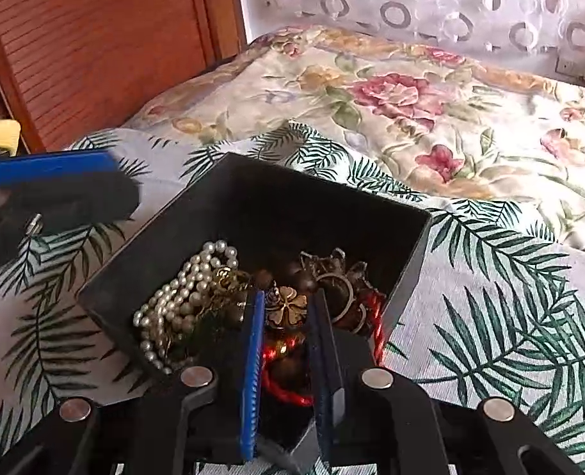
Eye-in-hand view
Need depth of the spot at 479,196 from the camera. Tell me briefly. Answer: 66.2 centimetres from the camera.
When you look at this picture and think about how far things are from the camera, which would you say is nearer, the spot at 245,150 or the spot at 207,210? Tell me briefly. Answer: Looks like the spot at 207,210.
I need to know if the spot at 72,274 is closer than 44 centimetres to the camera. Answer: Yep.
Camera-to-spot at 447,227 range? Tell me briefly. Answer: Looks like 24.8 centimetres.
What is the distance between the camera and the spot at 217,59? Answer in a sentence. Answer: I'd say 127.2 centimetres.
